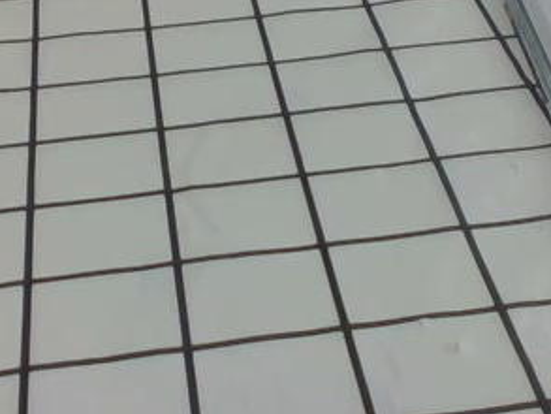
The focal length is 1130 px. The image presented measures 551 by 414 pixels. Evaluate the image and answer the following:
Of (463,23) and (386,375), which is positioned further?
(463,23)

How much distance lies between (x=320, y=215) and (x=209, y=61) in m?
0.119

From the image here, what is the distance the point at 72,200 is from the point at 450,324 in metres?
0.156

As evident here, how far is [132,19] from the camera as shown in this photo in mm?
547

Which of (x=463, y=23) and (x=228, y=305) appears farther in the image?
(x=463, y=23)

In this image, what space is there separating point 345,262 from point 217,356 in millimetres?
63

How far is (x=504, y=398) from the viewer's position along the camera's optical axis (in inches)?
14.09

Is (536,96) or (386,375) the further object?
(536,96)

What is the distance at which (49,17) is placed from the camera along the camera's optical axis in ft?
1.804

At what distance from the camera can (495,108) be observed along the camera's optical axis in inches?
18.88

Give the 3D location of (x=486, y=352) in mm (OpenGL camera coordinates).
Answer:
(69, -48, -373)

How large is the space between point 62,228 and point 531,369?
179 millimetres

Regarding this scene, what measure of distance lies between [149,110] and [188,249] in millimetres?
93

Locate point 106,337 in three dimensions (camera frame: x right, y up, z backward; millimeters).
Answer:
(-57, -44, -383)

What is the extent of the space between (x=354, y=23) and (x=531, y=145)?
120 mm

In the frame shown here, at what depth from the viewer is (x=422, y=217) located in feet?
1.402

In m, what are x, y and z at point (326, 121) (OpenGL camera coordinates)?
(0.021, 0.036, -0.477)

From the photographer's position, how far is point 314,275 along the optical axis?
0.404 m

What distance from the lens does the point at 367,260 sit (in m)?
0.410

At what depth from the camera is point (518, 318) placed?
0.385 metres

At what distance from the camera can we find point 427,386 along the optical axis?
362 mm
